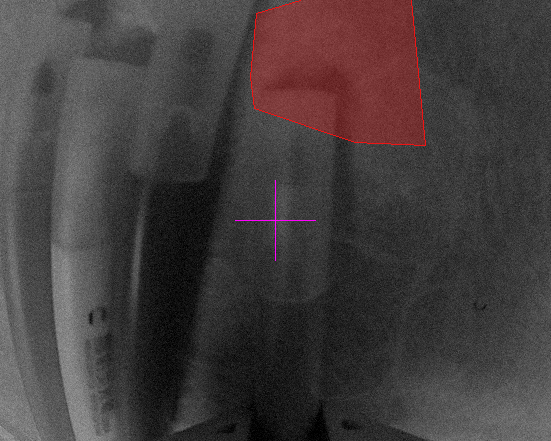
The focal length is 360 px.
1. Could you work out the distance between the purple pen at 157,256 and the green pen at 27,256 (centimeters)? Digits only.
3.1
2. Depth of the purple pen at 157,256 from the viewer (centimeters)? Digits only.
6.3
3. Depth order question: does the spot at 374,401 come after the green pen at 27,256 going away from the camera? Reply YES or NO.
YES.
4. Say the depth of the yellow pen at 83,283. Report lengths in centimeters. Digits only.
6.4
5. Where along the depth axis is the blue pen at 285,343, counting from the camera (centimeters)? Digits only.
6.6
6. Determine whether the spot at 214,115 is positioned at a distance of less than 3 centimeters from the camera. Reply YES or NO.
NO.
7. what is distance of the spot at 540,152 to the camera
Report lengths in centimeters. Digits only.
6.6
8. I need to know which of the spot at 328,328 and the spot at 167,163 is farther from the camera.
spot at 328,328
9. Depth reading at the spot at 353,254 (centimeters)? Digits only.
7.4
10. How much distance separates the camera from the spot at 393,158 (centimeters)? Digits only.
6.8
